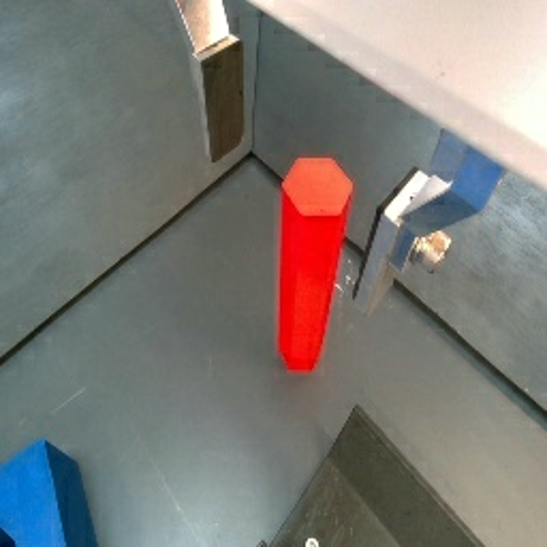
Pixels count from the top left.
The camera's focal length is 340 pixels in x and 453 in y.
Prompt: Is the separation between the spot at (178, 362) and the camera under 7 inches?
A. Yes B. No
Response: B.

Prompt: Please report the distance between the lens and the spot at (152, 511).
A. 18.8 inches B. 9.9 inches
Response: B.

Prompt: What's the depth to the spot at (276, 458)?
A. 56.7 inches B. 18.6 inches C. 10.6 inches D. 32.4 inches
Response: C.

